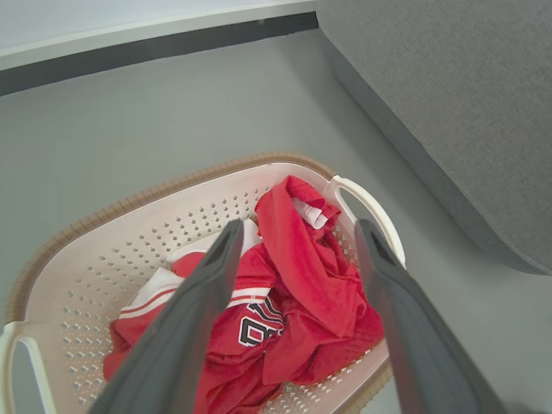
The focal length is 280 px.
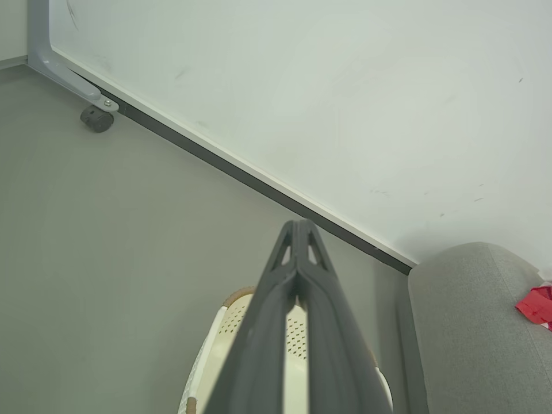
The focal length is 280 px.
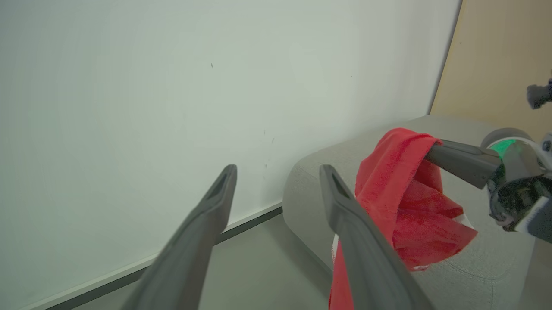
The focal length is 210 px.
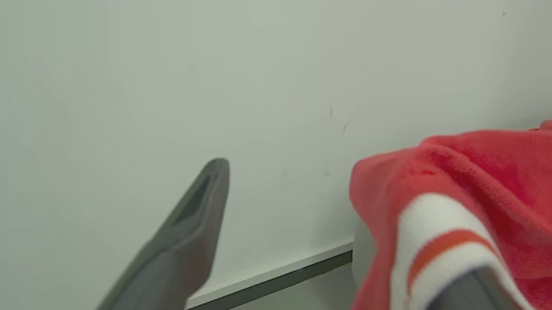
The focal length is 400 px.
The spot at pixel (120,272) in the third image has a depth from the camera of 56.1 centimetres.
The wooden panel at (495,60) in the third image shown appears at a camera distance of 85.7 centimetres.
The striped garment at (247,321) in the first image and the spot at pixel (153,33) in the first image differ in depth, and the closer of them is the striped garment at (247,321) in the first image.
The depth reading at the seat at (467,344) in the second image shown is 49.1 centimetres.
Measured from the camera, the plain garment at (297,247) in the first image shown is 25.9 centimetres away.
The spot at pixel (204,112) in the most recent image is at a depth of 59.7 centimetres.
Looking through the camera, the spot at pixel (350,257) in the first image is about 30.7 centimetres away.
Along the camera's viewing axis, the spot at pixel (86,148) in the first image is 42.9 centimetres out.
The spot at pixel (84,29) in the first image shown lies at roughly 44.4 centimetres from the camera.
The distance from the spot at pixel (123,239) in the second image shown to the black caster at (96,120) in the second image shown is 27.9 centimetres.
